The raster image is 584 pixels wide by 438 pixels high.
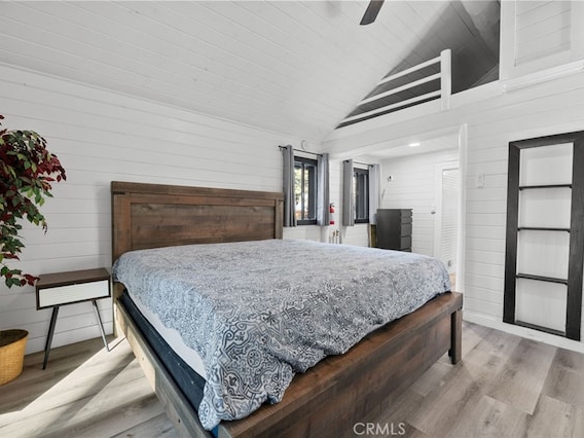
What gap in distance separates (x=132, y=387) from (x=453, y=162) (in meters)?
5.27

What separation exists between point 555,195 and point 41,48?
14.3ft

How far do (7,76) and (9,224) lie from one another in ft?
3.85

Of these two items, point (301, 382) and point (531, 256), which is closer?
point (301, 382)

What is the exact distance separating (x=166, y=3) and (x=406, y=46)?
107 inches

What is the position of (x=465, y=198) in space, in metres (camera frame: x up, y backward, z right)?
(0.21, -2.98, 1.79)

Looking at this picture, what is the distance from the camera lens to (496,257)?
2809mm

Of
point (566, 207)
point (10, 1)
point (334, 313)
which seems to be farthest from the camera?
point (566, 207)

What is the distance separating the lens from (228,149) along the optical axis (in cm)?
342

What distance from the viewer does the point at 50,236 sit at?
2242mm

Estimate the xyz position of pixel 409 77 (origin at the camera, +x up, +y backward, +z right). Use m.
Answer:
(2.08, -4.19, 1.72)

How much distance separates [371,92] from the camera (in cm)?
392

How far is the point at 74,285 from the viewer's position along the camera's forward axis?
2012 mm

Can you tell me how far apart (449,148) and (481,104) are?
2.05 m

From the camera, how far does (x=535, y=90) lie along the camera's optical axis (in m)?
2.56

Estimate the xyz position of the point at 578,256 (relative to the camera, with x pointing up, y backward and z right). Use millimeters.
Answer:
(-305, -2362, 2317)

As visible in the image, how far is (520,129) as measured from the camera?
8.68 feet

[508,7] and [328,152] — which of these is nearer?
[508,7]

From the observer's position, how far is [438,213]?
503cm

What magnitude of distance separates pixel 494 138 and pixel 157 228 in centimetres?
342

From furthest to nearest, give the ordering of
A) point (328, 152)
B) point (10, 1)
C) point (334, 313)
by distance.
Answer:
point (328, 152) → point (10, 1) → point (334, 313)

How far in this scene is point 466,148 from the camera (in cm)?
297

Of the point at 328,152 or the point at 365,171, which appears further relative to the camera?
the point at 365,171
